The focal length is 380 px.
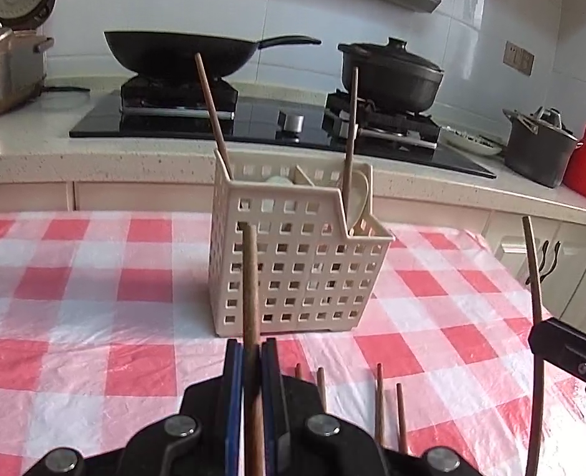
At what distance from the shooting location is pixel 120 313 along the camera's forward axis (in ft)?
1.076

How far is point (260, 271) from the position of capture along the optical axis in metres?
0.303

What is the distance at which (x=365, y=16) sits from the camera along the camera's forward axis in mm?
993

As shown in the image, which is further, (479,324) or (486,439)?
(479,324)

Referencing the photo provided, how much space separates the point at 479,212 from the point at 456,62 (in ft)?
2.458

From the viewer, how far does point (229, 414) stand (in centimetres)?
8.0

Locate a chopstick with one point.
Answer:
(251,284)

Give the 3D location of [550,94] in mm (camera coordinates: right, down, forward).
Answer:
(1110, -615, 1287)

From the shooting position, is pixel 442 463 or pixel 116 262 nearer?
pixel 442 463

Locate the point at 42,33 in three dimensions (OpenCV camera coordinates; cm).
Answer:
(-64.4, -56.1, 75.9)

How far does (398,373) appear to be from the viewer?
330mm

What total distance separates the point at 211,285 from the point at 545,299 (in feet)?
3.369

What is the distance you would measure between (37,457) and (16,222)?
358 mm

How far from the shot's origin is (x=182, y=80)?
647 millimetres

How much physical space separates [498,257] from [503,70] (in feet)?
2.822

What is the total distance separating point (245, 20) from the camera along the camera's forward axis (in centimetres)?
91.7

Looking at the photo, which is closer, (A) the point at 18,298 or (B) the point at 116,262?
(A) the point at 18,298

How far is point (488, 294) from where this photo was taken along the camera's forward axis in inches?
19.25
